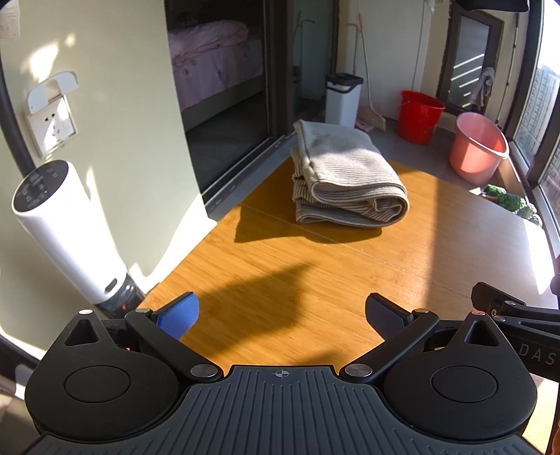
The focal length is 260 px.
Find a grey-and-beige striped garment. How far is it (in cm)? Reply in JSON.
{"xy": [347, 175], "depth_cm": 34.1}
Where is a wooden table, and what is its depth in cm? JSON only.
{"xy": [280, 280], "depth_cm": 31.0}
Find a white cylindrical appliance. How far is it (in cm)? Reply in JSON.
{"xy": [67, 231], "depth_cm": 23.8}
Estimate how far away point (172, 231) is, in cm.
78.8
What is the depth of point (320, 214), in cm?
36.0
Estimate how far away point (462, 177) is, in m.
1.346
